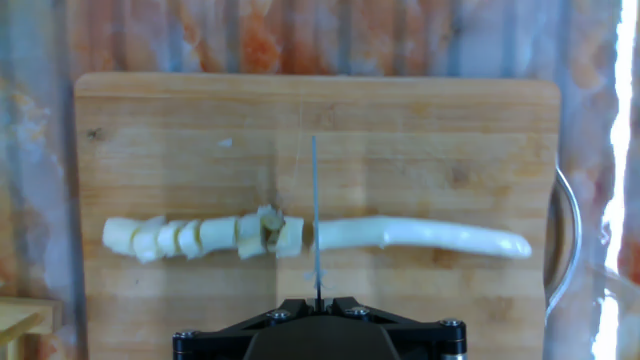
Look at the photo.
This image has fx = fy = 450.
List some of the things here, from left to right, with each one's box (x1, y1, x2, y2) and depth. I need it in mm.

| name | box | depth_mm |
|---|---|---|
| wooden cutting board | [75, 73, 560, 360] | 317 |
| white vegetable slice | [102, 217, 144, 256] | 304 |
| white vegetable slice | [133, 223, 163, 264] | 303 |
| white vegetable slice | [158, 220, 188, 257] | 303 |
| white vegetable slice | [178, 220, 204, 259] | 302 |
| white vegetable slice | [200, 217, 238, 254] | 304 |
| white vegetable slice | [236, 214, 261, 242] | 309 |
| white vegetable slice | [238, 236, 267, 260] | 310 |
| white vegetable slice | [275, 217, 304, 258] | 309 |
| white peeled vegetable | [318, 216, 532, 258] | 316 |

